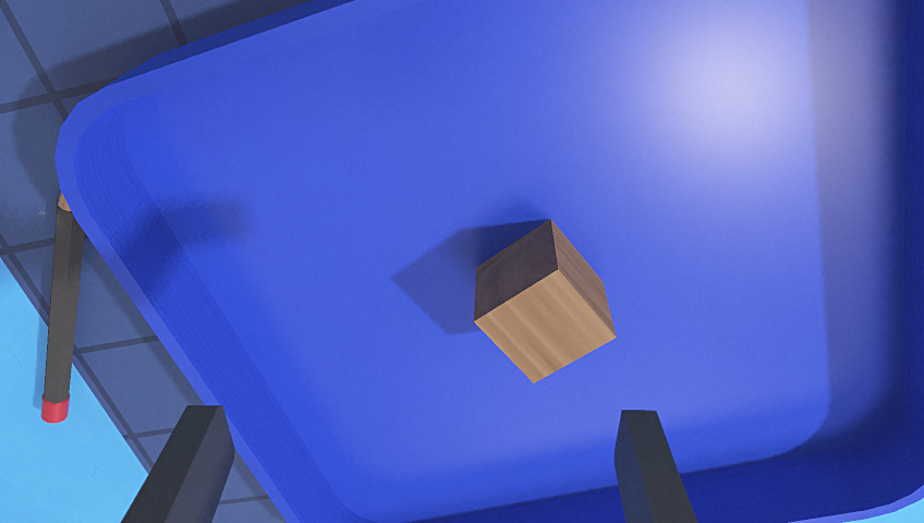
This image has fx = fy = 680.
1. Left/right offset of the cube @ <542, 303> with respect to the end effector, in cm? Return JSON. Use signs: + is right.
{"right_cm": 3.4}
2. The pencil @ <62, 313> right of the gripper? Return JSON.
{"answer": false}
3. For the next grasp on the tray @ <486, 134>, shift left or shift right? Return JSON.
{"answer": "right"}
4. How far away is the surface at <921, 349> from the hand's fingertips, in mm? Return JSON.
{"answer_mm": 219}
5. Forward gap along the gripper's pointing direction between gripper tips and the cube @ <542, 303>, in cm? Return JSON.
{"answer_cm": 8.7}
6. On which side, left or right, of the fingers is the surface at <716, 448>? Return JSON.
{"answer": "right"}
